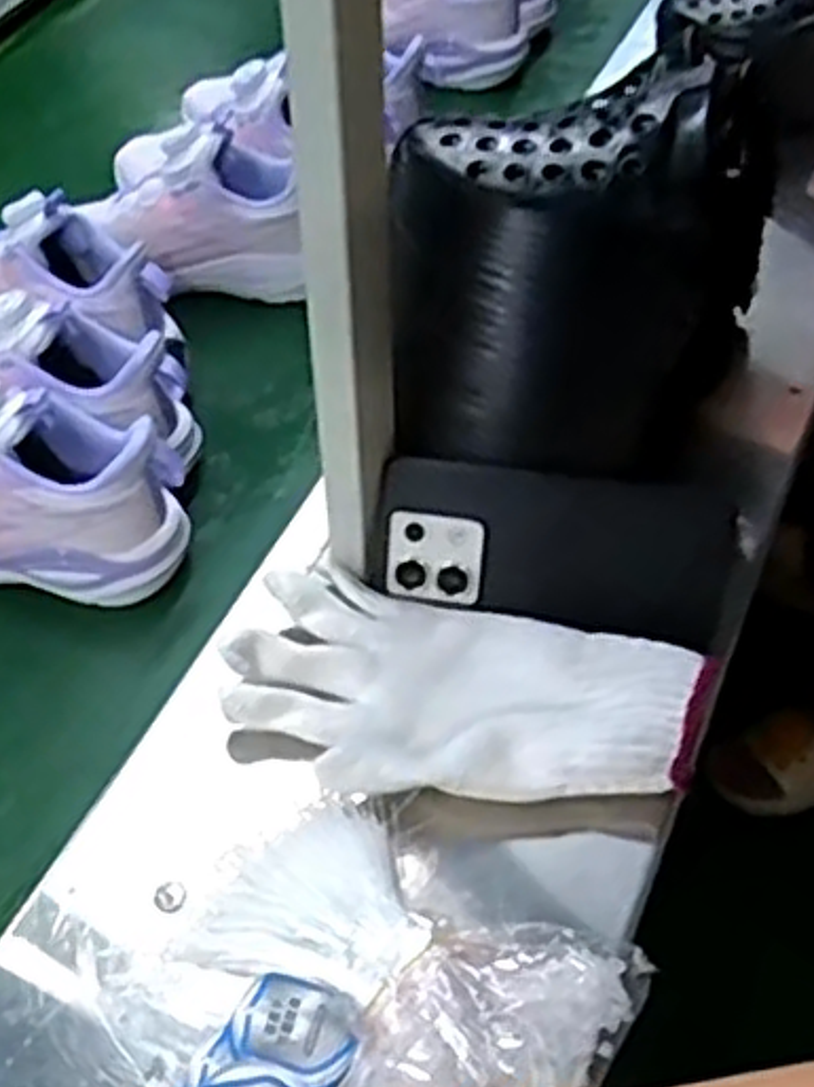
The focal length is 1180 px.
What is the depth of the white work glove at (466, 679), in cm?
53.6
